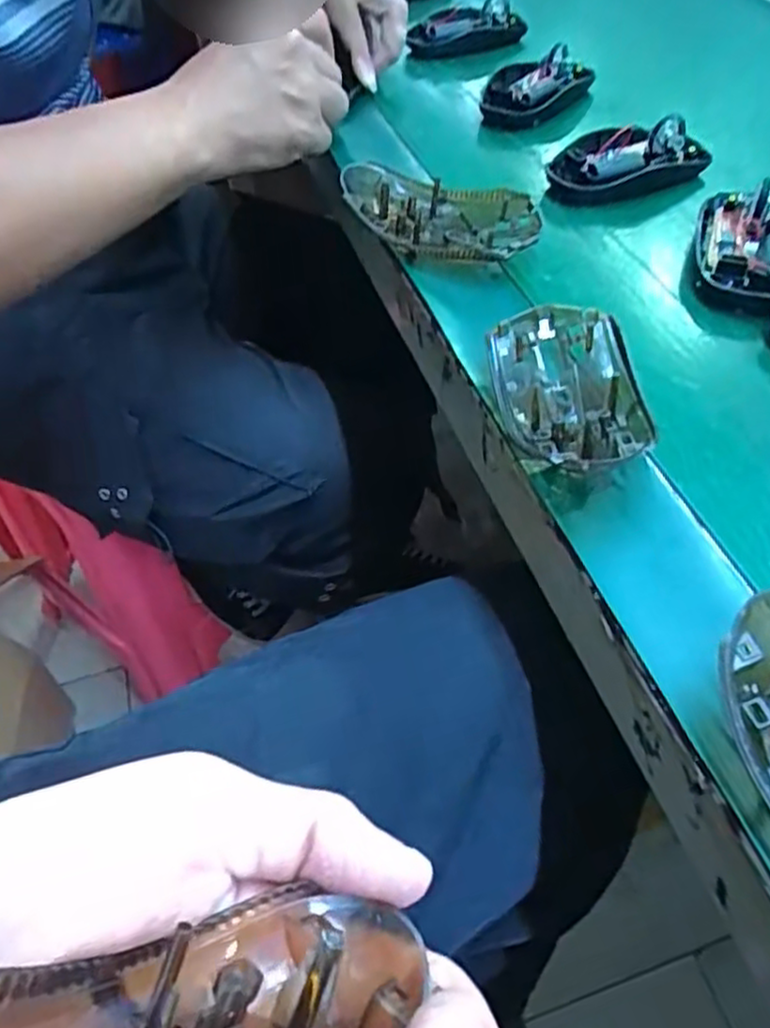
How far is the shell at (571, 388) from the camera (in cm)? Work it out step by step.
Endpoints: (536, 306), (594, 470)
Real size ~ 7.5 cm
Size in pixels = sqrt((594 - 536)**2 + (470 - 306)**2) = 174 px
Focal length ~ 710 px
Distance = focal length * real size / size in pixels = 710 * 7.5 / 174 = 30.6 cm
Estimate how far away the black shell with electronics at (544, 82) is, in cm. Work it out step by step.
Endpoints: (482, 118), (594, 71)
Real size ~ 9.1 cm
Size in pixels = sqrt((594 - 482)**2 + (118 - 71)**2) = 121 px
Distance = focal length * real size / size in pixels = 710 * 9.1 / 121 = 53.4 cm
